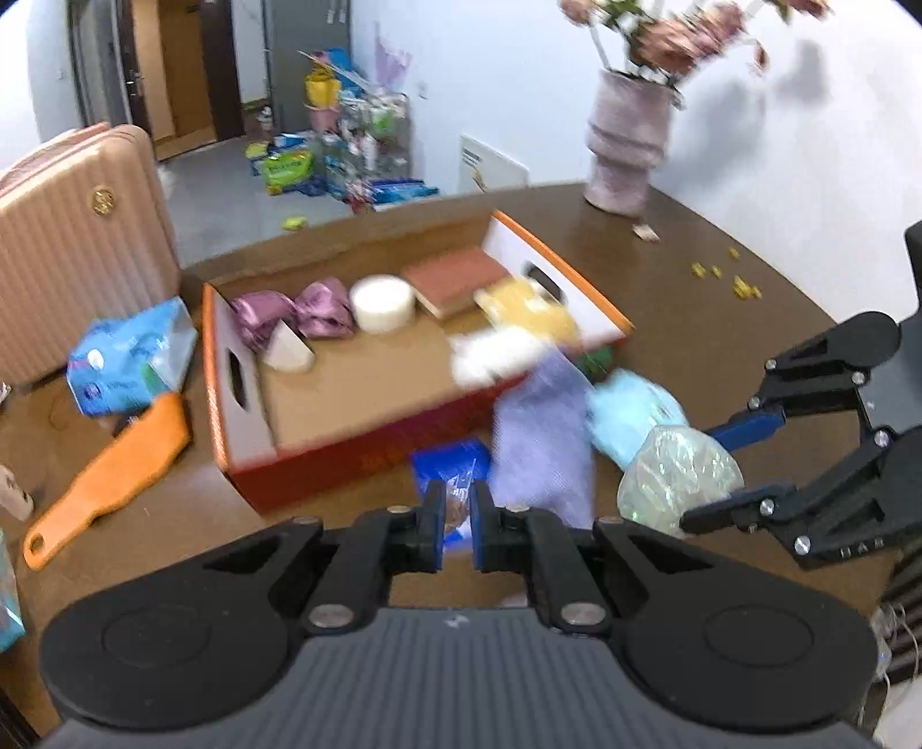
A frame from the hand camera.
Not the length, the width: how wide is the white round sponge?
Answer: The white round sponge: about 6 centimetres.
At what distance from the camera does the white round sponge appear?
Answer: I'd say 39 centimetres.
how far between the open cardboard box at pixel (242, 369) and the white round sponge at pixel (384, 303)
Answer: About 14 centimetres.
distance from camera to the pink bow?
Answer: Depth: 38 centimetres.
